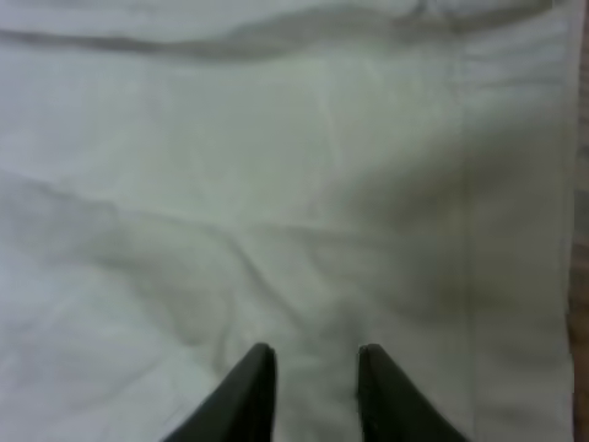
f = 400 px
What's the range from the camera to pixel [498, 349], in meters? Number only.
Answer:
0.130
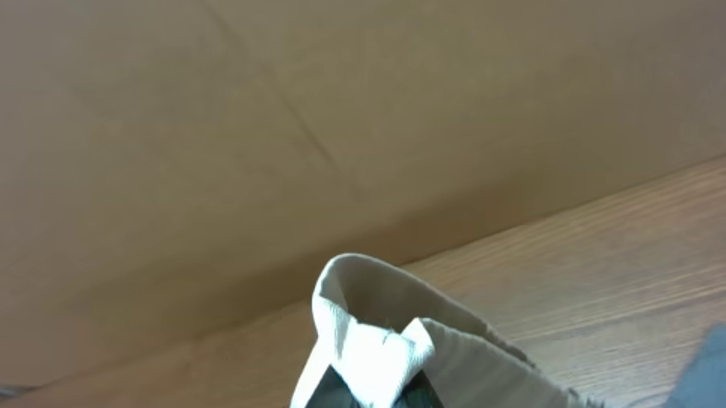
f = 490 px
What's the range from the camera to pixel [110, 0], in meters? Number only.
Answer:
0.380
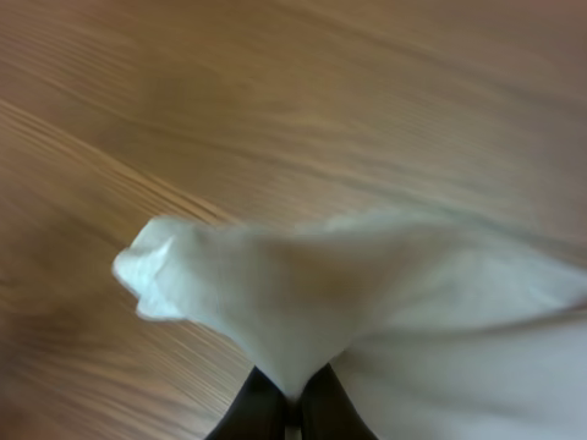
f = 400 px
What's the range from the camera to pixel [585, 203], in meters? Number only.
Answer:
0.313
